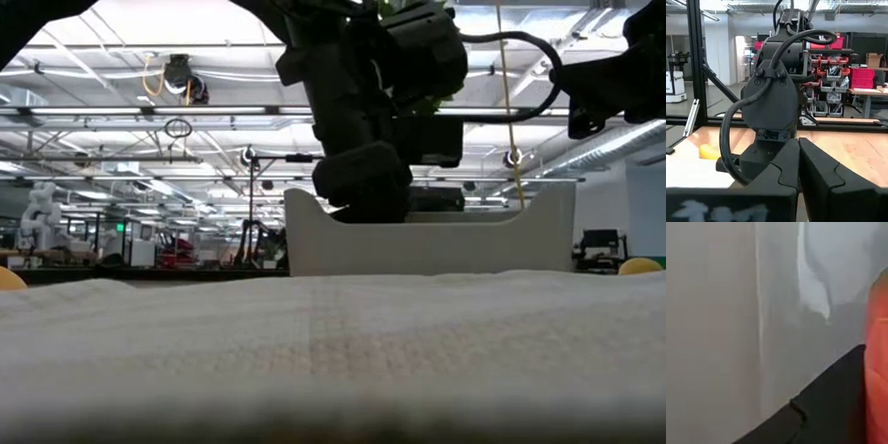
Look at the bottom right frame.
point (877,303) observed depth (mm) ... 83
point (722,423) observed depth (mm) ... 139
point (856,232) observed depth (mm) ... 117
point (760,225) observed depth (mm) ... 125
